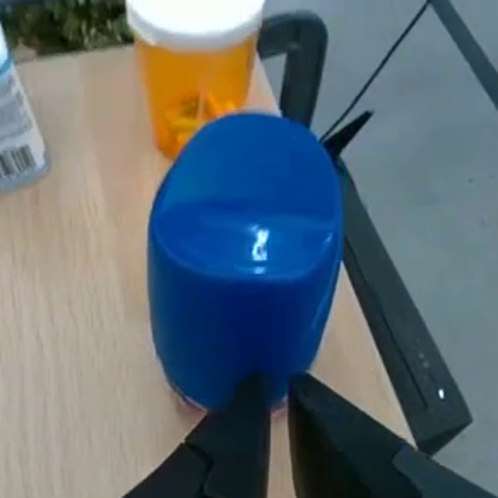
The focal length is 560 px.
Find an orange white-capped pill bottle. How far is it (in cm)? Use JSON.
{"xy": [194, 55], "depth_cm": 17.7}
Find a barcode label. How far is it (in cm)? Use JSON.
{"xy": [7, 163], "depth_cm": 20.5}
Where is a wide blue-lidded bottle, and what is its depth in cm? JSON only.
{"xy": [245, 243], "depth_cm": 10.3}
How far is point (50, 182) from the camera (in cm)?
22.5
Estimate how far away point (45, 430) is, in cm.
18.1
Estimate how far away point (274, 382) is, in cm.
11.7
